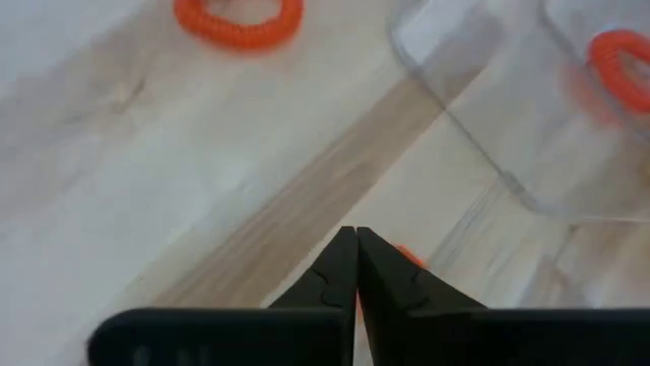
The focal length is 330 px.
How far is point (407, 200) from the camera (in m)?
0.16
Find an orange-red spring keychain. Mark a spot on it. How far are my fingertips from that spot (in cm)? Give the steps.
Where the fingertips would meet: at (357, 243), depth ≈ 11.0 cm
Orange-red spring keychain: at (245, 37), depth ≈ 15.1 cm
Ahead = object depth − fingertip depth = 15.1 − 11.0 = 4.1 cm
Right of the fingertips ≈ -4.8 cm
Down from the fingertips ≈ -8.8 cm
Distance = √(ahead² + right² + down²) = √(4.1² + (-4.8)² + (-8.8)²) = 10.8 cm
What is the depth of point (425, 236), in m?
0.16
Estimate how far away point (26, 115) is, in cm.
12.9
